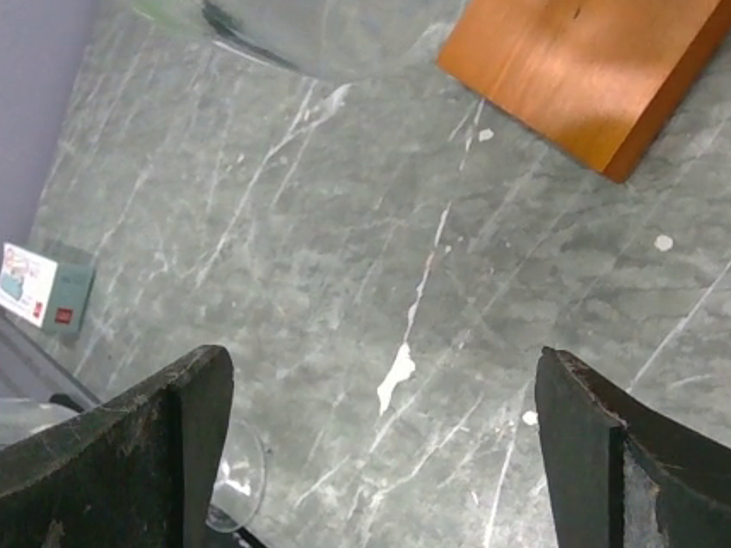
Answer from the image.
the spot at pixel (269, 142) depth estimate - 0.50 m.
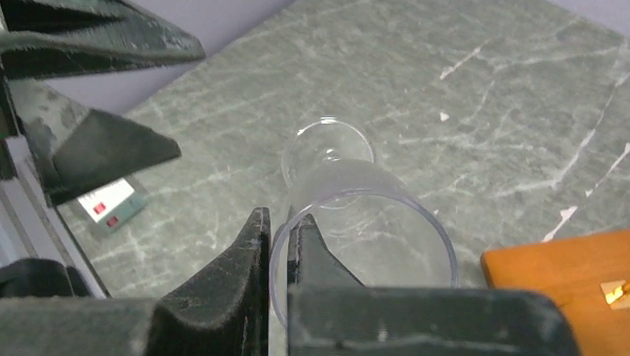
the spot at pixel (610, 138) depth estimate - 0.53 m.
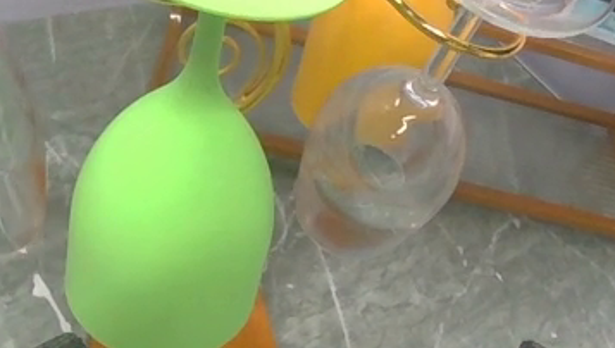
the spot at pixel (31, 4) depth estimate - 0.70 m.
